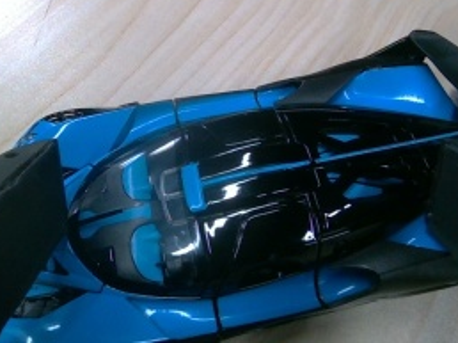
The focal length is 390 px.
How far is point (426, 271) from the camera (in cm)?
8.9
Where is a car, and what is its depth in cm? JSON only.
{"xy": [247, 192], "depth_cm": 8.8}
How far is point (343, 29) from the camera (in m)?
0.161
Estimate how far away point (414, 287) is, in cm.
9.0
